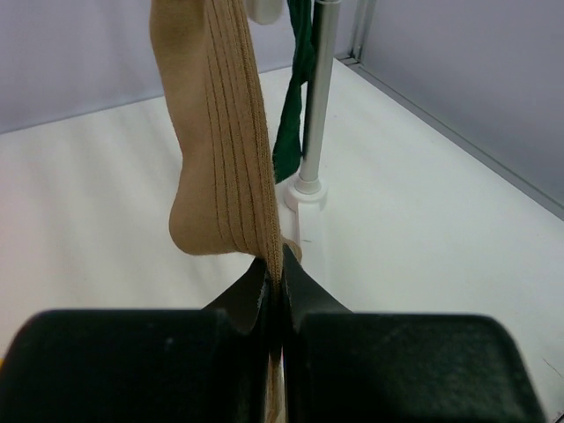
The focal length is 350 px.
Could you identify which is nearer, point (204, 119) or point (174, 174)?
point (204, 119)

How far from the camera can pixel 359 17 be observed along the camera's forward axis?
0.785 metres

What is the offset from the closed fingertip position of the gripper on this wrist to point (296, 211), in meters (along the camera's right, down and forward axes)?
(0.021, -0.021, 0.310)

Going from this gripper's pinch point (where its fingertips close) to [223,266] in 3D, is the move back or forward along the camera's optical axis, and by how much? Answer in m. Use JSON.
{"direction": "forward", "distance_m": 0.258}

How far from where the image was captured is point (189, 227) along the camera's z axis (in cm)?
14.6

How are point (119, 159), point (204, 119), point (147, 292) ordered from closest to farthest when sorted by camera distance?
point (204, 119) → point (147, 292) → point (119, 159)

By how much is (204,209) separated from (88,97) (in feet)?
1.989

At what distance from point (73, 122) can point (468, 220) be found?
642 millimetres

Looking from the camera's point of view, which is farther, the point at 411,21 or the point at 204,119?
the point at 411,21

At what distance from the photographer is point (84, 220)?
1.451 ft

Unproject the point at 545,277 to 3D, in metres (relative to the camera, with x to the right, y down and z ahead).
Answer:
(0.323, 0.079, 0.422)

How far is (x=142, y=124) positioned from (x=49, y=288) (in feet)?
1.027

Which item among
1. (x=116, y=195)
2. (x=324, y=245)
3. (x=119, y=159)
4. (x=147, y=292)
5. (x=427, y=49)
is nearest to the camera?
(x=147, y=292)

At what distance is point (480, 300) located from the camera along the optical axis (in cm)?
39.5

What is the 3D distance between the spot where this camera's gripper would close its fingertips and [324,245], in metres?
0.277

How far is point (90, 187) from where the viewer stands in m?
0.482

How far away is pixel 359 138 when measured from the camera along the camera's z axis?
0.591 m

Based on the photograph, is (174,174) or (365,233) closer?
(365,233)

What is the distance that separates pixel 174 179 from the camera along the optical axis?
500 mm

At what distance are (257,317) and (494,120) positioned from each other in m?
0.704

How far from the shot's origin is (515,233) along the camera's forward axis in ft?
1.535

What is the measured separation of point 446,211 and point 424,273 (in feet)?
0.399

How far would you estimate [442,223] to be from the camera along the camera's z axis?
472mm

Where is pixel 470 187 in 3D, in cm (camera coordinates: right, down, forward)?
(28.6, -4.0, 52.5)

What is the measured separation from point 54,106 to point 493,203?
0.729m

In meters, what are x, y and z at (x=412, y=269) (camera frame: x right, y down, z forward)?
(0.158, 0.068, 0.420)

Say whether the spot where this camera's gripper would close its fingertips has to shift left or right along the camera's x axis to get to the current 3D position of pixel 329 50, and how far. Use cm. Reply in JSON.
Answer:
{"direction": "right", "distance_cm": 4.7}
